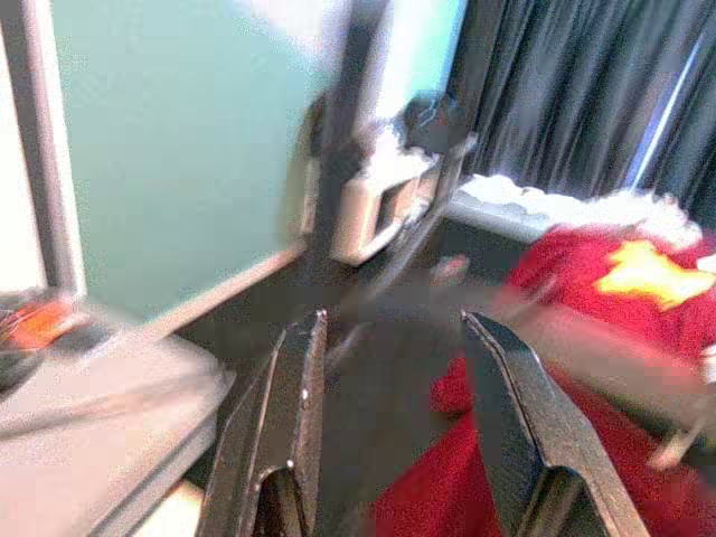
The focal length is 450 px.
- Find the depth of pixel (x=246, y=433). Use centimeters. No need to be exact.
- 7 centimeters
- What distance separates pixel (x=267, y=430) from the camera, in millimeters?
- 72 millimeters
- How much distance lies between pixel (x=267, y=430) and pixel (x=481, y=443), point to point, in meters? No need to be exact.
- 0.04 meters
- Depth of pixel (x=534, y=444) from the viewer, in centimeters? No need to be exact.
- 7 centimeters
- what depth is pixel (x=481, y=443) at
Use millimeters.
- 86 millimeters
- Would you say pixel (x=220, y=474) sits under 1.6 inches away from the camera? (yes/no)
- no
